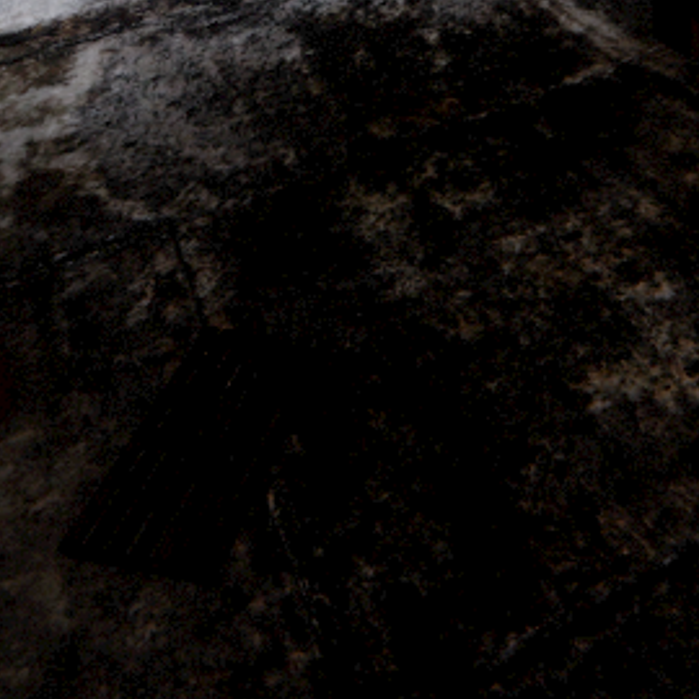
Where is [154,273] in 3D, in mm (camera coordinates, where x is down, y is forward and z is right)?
(-550, 5737, -1226)

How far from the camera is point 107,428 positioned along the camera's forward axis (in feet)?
16.1

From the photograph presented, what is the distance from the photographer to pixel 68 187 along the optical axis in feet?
21.9

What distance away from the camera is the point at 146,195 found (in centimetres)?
638

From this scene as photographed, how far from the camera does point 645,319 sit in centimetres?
452

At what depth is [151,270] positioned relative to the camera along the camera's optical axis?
5.76 metres

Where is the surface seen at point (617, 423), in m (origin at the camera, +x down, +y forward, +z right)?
(0.36, 4.13, 1.36)

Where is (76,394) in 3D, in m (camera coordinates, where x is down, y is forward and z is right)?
(0.19, 5.14, -1.47)

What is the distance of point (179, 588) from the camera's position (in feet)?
13.6

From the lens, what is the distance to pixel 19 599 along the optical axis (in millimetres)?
4337

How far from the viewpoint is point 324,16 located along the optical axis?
26.1ft

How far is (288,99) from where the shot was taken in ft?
22.8
